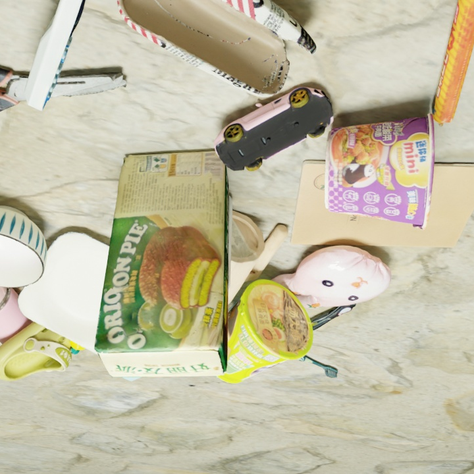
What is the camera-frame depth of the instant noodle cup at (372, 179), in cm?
59.8
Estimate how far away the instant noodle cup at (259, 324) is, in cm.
79.8
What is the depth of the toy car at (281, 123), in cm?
60.1
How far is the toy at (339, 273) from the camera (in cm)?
80.4
